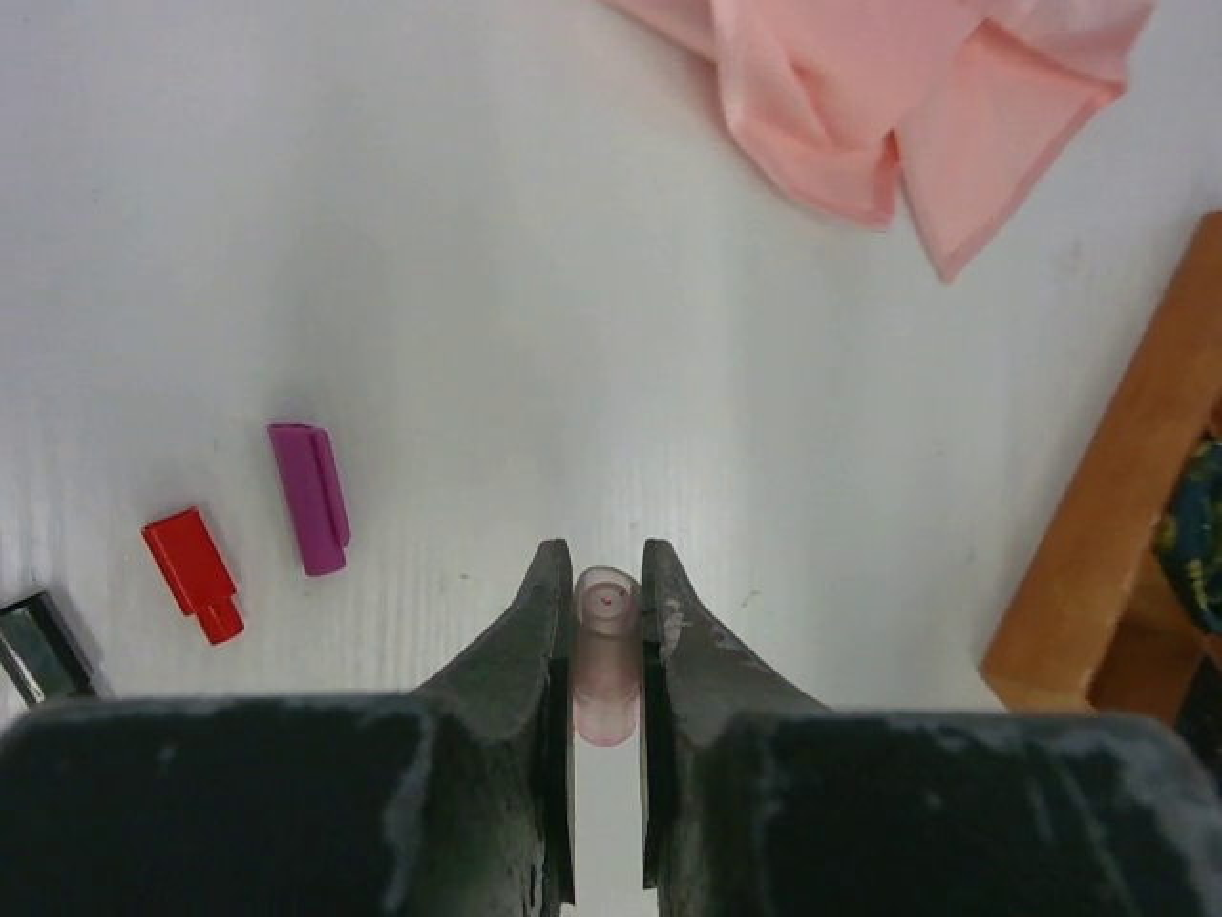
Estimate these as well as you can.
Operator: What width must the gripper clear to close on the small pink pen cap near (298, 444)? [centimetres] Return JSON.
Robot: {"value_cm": 1.3}
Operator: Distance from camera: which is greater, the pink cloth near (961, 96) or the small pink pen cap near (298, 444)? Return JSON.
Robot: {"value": "pink cloth"}
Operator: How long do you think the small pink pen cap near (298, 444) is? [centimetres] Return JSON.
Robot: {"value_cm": 4.0}
